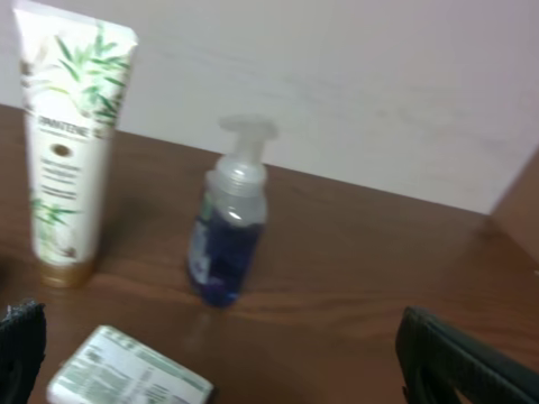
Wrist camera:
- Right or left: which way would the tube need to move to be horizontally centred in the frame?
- right
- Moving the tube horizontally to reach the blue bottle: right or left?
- right
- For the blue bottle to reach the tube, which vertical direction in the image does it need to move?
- up
